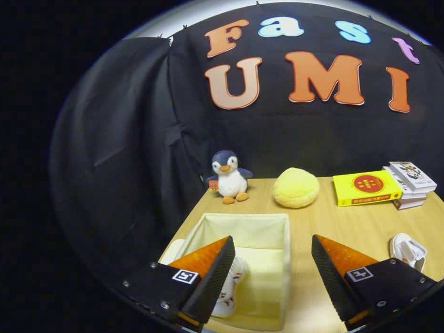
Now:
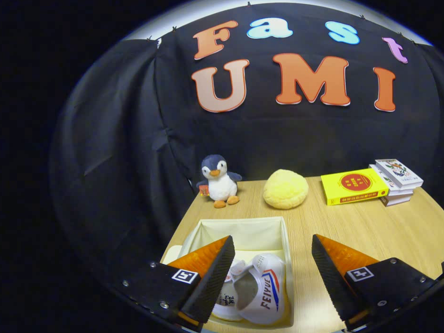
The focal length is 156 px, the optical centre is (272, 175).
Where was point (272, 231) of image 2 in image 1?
[275, 229]
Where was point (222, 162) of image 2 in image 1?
[233, 158]
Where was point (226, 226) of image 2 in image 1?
[229, 220]
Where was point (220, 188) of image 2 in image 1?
[230, 184]
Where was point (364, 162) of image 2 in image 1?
[378, 163]
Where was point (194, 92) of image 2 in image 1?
[207, 89]
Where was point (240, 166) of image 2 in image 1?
[251, 163]
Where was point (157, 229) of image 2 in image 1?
[164, 223]
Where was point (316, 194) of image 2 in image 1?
[327, 195]
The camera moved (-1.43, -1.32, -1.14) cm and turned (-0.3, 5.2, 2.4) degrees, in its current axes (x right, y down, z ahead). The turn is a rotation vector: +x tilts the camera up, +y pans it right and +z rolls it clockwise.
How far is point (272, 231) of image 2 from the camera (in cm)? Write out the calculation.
Match in image 1: (275, 229)
Lens distortion: too large to triangulate
Estimated depth ~ 32.8 cm
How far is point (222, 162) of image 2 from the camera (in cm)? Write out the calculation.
Match in image 1: (233, 158)
Lens distortion: small
With the camera's turn undone = (233, 158) rotated by (0.3, -5.2, -2.4) degrees = (217, 159)
Shift in x = 217 - 222 = -5 px, too small to triangulate
Estimated depth ~ 56.1 cm
